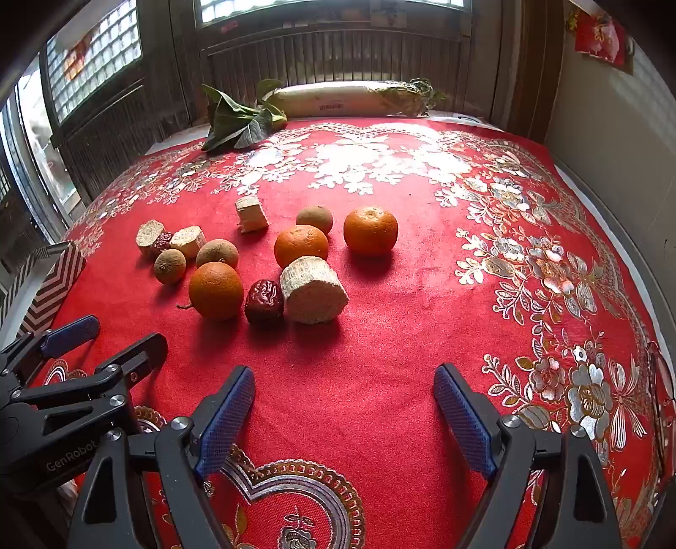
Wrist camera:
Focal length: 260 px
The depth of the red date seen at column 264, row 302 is 13 cm.
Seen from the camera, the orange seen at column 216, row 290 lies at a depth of 12 cm.
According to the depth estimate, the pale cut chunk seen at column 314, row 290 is 12 cm from the camera.
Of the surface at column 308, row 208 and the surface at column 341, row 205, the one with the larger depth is the surface at column 341, row 205.
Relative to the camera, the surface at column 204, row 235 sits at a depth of 18 cm.
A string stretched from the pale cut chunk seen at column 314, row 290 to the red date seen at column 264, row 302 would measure 3 cm.
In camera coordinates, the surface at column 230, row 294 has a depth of 13 cm.
